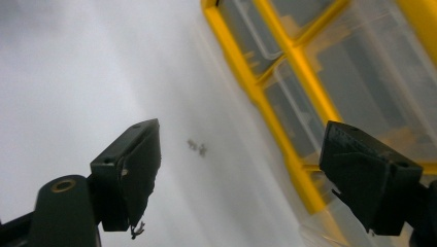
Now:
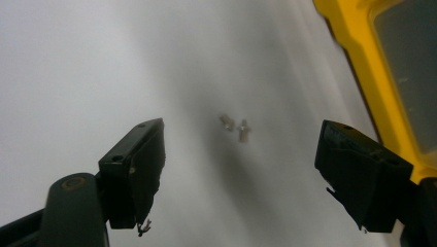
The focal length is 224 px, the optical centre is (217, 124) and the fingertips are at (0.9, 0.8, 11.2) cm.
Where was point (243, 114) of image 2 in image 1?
[202, 140]
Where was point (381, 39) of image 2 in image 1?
[268, 100]
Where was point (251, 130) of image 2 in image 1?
[207, 150]
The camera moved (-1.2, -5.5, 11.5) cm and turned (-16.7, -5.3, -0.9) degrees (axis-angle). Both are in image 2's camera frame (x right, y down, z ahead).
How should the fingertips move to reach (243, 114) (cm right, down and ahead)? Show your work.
Same point in image 1: (202, 140)
Lens distortion: small
Without the rotation = (202, 140) rotated by (16.7, 5.3, 0.9) degrees = (223, 74)
Shift in y = 74 − 114 = -40 px
Pixels from centre = 74 − 124 = -50 px
Depth = (focal length × move down − pixels from centre × move ahead) ÷ shift = (224 × (-5.5) − (-50) × 11.5) ÷ (-40) = (-1232 − (-575)) ÷ (-40) = -657 ÷ (-40) = 16.4 cm
Right of the camera = (x − centre x) × depth ÷ focal length = (243 − 217) × 16.4 ÷ 224 = 1.9 cm
Down from the camera = (y − centre y) × depth ÷ focal length = (114 − 124) × 16.4 ÷ 224 = -0.7 cm
Offset = (right, down, depth) − fingertips = (1.9, -0.7, 16.4) − (0.9, 0.8, 11.2) = (1.0, -1.5, 5.2) cm
Is that point where the fingertips would close? no
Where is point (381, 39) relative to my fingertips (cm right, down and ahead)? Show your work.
Same point in image 1: (268, 100)
Lens distortion: small
Without the rotation = (268, 100) rotated by (16.7, 5.3, 0.9) degrees = (296, 29)
Shift in x = 296 − 381 = -85 px
Pixels from centre = 296 − 217 = 79 px
Depth = (focal length × move right − pixels from centre × move ahead) ÷ shift = (224 × (-1.2) − 79 × 11.5) ÷ (-85) = (-268.8 − 908.5) ÷ (-85) = -1177.3 ÷ (-85) = 13.9 cm
Right of the camera = (x − centre x) × depth ÷ focal length = (381 − 217) × 13.9 ÷ 224 = 10.2 cm
Down from the camera = (y − centre y) × depth ÷ focal length = (39 − 124) × 13.9 ÷ 224 = -5.3 cm
Offset = (right, down, depth) − fingertips = (10.2, -5.3, 13.9) − (0.9, 0.8, 11.2) = (9.3, -6.1, 2.7) cm
Is that point where the fingertips would close? no
